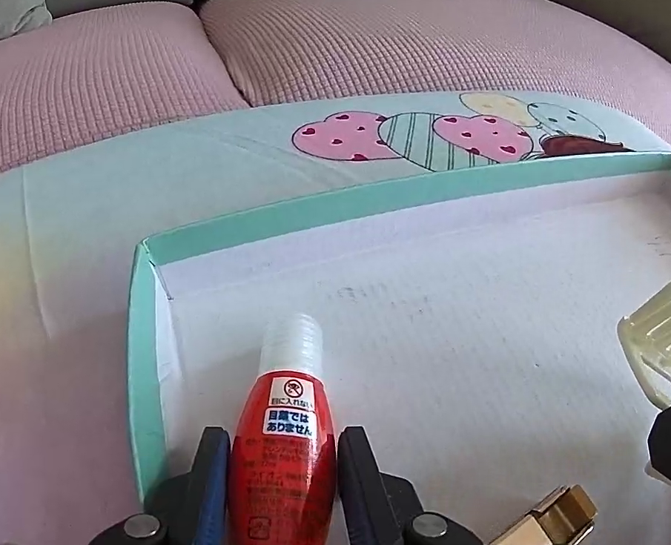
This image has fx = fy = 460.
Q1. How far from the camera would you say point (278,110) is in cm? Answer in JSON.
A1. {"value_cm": 27.3}

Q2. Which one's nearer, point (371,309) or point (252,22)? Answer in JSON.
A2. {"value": "point (371,309)"}

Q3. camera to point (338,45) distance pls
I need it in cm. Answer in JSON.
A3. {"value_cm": 38.6}

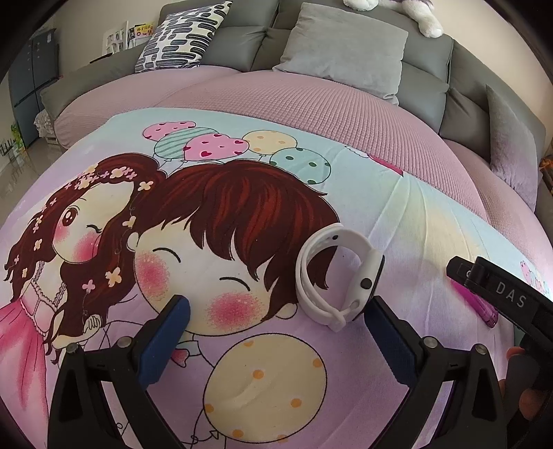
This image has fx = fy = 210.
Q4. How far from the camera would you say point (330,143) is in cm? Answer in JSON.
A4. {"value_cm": 23.3}

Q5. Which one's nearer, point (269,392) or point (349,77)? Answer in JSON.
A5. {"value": "point (269,392)"}

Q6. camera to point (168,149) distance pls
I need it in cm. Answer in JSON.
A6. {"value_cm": 17.8}

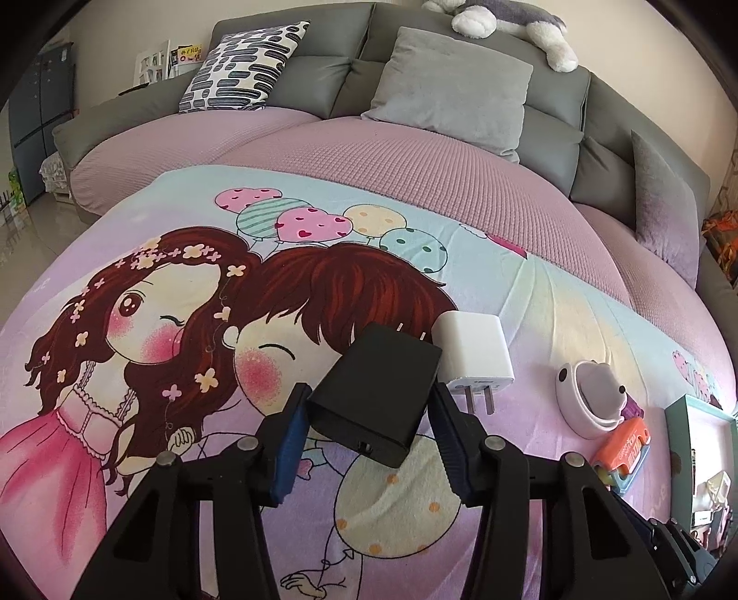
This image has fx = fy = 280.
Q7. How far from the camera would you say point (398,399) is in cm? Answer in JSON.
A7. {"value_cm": 10.2}

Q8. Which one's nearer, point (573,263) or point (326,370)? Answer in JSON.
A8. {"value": "point (326,370)"}

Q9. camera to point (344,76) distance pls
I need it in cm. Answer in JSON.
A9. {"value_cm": 66.8}

